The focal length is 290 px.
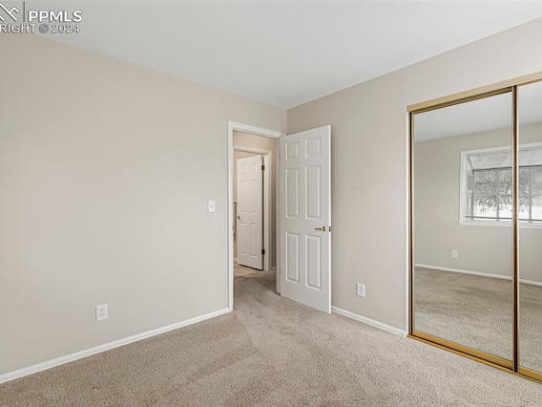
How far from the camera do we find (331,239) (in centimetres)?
329

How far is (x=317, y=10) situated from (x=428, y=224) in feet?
6.26

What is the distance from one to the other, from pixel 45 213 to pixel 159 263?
0.98m

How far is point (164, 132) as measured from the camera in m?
2.74

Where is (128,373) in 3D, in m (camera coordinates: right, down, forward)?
(-1.02, 1.21, 2.08)

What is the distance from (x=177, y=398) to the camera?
5.94ft

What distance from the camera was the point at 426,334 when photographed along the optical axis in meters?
2.57

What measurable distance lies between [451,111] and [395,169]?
0.63m

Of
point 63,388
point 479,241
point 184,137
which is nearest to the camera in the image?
point 63,388

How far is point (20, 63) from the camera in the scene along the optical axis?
2.03 m

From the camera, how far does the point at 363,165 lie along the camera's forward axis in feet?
9.81

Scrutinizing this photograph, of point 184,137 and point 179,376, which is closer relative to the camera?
point 179,376

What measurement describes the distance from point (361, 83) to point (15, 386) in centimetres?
372

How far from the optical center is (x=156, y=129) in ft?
8.85

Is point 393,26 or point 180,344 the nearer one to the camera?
point 393,26

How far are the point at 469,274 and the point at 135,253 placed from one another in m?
2.83

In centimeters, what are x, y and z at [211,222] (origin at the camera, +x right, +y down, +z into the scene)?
(-64, 20, 311)

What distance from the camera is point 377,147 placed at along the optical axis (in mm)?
2862

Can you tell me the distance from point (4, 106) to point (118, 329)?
73.7 inches

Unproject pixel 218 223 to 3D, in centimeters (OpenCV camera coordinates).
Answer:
(-57, 21, 317)

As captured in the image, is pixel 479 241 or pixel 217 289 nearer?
pixel 479 241

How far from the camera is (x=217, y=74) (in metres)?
2.81

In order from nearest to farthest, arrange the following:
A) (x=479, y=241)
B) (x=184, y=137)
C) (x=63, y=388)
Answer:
(x=63, y=388) → (x=479, y=241) → (x=184, y=137)
